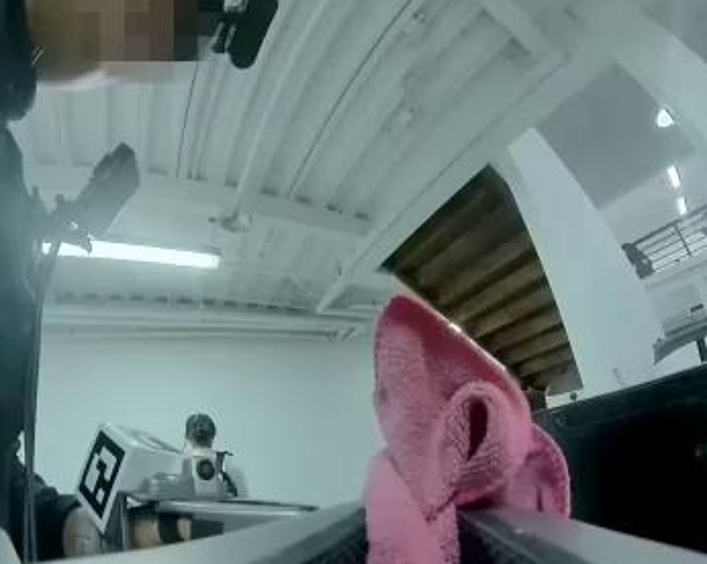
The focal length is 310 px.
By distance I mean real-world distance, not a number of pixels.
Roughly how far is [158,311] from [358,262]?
6.558 ft

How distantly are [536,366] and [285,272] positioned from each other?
109.04 inches

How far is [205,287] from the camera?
2.975 meters

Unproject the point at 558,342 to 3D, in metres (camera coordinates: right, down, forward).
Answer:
(1.958, 0.519, 2.504)

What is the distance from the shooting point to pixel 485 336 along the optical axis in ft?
9.758

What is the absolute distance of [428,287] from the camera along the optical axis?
2930 millimetres

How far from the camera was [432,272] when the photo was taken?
277.8cm

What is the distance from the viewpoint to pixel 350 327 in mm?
3573

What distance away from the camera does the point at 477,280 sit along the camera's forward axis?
8.458 ft

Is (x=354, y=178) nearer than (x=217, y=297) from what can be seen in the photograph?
Yes

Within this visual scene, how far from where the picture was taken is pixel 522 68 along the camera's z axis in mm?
1366

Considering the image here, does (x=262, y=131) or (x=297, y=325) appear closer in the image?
(x=262, y=131)

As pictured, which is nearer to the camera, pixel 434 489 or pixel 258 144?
pixel 434 489

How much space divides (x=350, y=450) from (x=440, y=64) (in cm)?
349.9

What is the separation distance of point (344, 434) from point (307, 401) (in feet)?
1.840

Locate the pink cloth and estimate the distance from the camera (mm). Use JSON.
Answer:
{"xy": [432, 507], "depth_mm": 74}

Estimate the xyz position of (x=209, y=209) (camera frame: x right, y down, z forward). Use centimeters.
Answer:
(-92.6, -48.1, 199.8)

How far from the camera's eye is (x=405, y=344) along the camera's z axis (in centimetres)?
10.1
